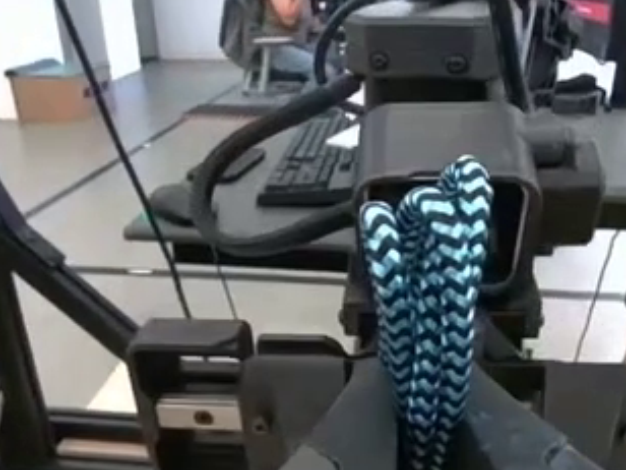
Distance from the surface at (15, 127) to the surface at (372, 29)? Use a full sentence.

The distance from the surface at (372, 29) to the surface at (15, 127) is 211.9 inches.

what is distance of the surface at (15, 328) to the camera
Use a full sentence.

The depth of the surface at (15, 328) is 19.8 inches.

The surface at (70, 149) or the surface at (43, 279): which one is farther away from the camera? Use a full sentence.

Looking at the surface at (70, 149) and the surface at (43, 279), the one further back is the surface at (70, 149).

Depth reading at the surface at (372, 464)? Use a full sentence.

The depth of the surface at (372, 464) is 2.7 inches.

